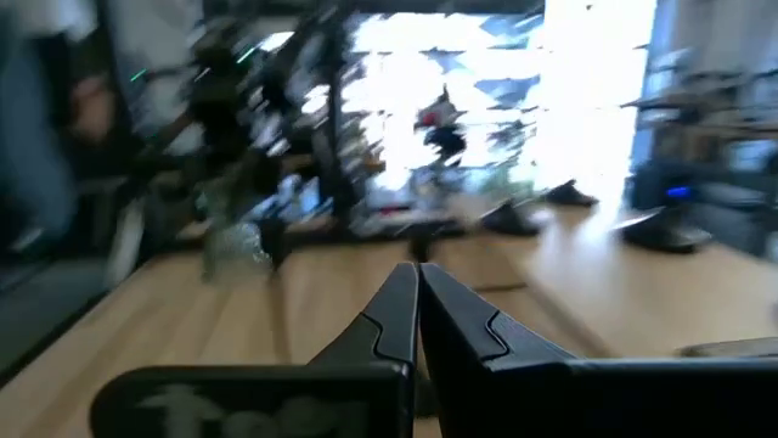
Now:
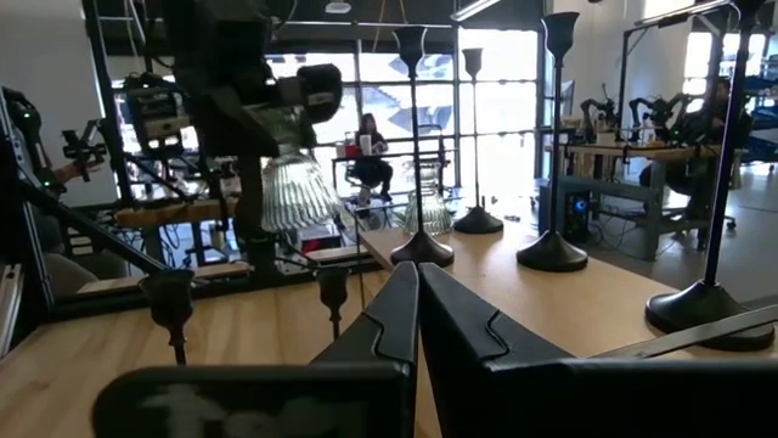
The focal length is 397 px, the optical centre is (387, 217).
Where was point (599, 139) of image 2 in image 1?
[717, 117]
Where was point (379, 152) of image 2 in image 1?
[460, 121]
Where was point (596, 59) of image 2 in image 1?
[726, 20]
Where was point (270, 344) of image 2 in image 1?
[347, 297]
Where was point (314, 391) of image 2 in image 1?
on the gripper
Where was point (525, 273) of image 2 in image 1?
[627, 251]
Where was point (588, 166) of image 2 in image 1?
[700, 147]
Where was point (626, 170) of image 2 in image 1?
[748, 155]
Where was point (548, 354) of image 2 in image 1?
on the gripper
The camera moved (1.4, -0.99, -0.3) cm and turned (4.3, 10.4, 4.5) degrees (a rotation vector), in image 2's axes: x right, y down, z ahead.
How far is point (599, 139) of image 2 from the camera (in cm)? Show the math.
Match in image 1: (717, 117)
Lens distortion: small
Corrected for the turn = (717, 117) rotated by (-4.3, -10.4, -4.5) degrees = (600, 138)
Disparity in x = 600 - 599 = 1 px, too small to triangulate
Depth by eye: about 357.6 cm
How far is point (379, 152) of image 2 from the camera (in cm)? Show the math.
Match in image 1: (460, 121)
Lens distortion: small
Corrected for the turn = (460, 121) rotated by (-4.3, -10.4, -4.5) degrees = (380, 151)
Disparity in x = 380 - 379 = 1 px, too small to triangulate
Depth by eye: about 430.4 cm
